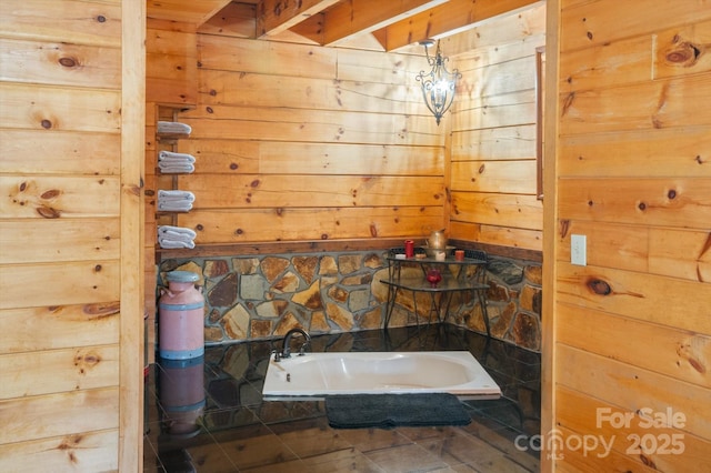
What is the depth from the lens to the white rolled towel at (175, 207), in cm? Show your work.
Edge pixels: (158, 207), (192, 207)
Actual span parallel to the image plane ≈ 24.5 cm
Apparent span = 192 − 158 = 34 px
Focal length ≈ 680 px
Depth = focal length × actual span / apparent span = 680 × 24.5 / 34 = 490.0 cm
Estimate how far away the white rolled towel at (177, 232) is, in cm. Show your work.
Edge pixels: (157, 230), (196, 235)
Actual span parallel to the image plane ≈ 27.4 cm
Apparent span = √((196 − 157)² + (235 − 230)²) = 39 px
Depth = focal length × actual span / apparent span = 680 × 27.4 / 39 = 477.7 cm
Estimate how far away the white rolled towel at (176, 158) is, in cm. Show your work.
Edge pixels: (158, 157), (195, 159)
Actual span parallel to the image plane ≈ 26.5 cm
Apparent span = √((195 − 158)² + (159 − 157)²) = 37 px
Depth = focal length × actual span / apparent span = 680 × 26.5 / 37 = 487.0 cm
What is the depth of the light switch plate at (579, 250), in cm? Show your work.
Edge pixels: (578, 234), (578, 265)
Actual span parallel to the image plane ≈ 10.7 cm
Apparent span = 265 − 234 = 31 px
Depth = focal length × actual span / apparent span = 680 × 10.7 / 31 = 234.7 cm
